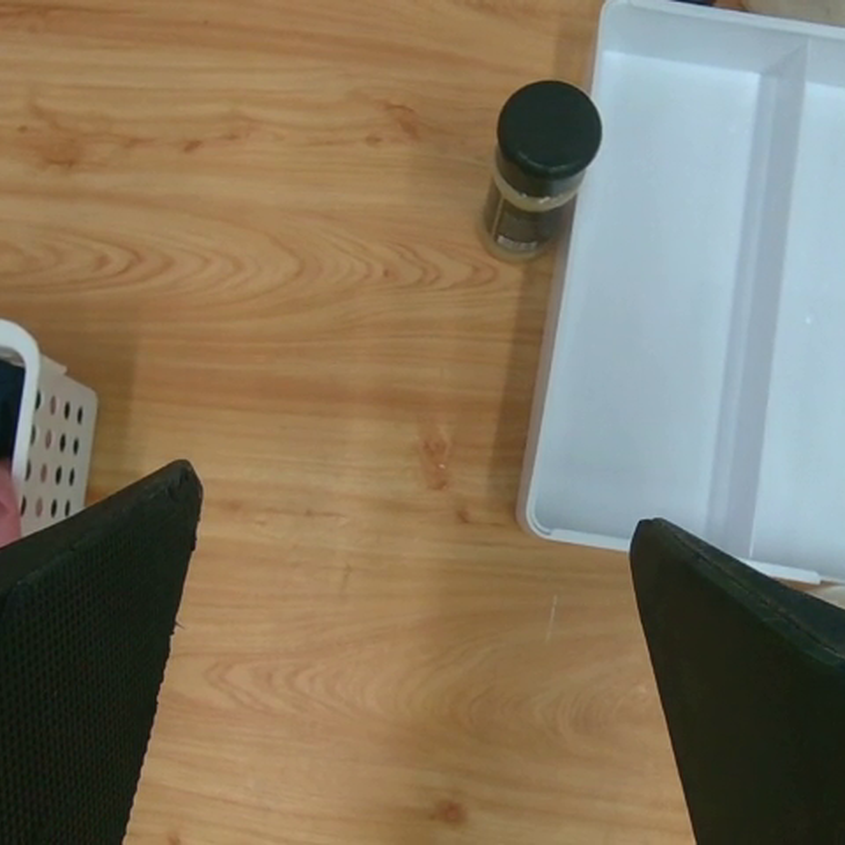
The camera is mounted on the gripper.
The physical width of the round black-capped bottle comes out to 1.3 inches.
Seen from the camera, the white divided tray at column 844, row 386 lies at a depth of 15.1 inches.
